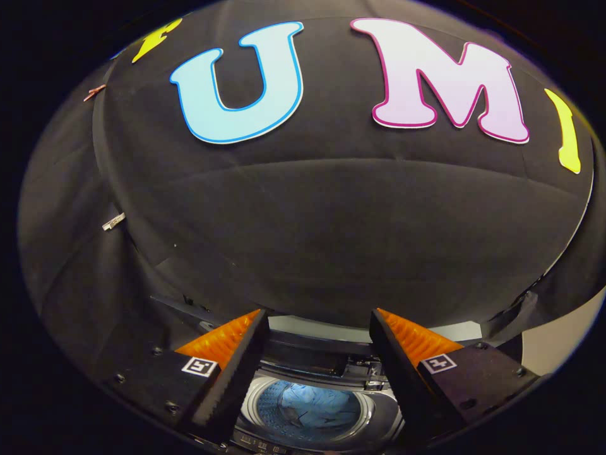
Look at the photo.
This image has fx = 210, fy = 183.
**Calculate the distance from pixel [326, 280] to pixel [300, 134]. Report lengths in meters. Answer in JSON.**
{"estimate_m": 0.433}

**Is pixel [326, 280] nearer to the point the photo was taken from than pixel [291, 189]? Answer in JSON.**
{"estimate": false}

**Give me the depth of pixel [362, 93]. Report lengths in meters. Answer in JSON.**
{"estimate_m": 0.274}

**Could you estimate how far pixel [300, 134] is from the camera, in meters? Answer in JSON.**
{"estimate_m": 0.350}

**Pixel [267, 288] and pixel [234, 323]: which of them is farther from the lens? Answer in JSON.**
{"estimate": "pixel [267, 288]"}

